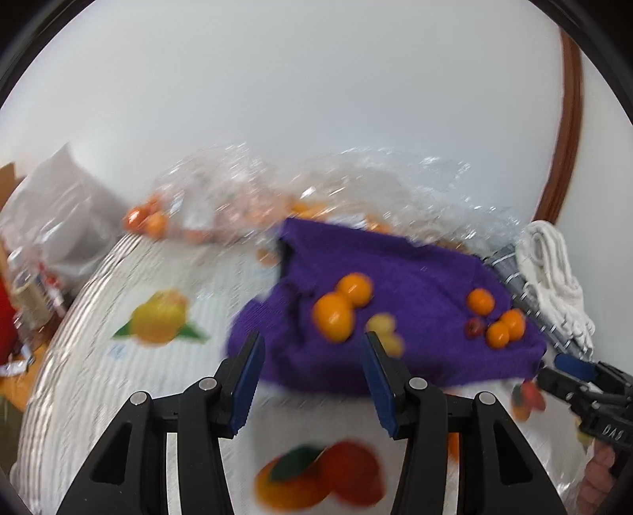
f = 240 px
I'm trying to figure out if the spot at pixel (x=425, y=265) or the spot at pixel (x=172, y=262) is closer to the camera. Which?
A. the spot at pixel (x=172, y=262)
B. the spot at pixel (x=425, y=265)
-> A
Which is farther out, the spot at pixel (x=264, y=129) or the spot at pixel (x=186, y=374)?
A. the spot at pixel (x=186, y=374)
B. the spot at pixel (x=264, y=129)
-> B
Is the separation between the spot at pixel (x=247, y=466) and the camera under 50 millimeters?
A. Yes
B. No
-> B
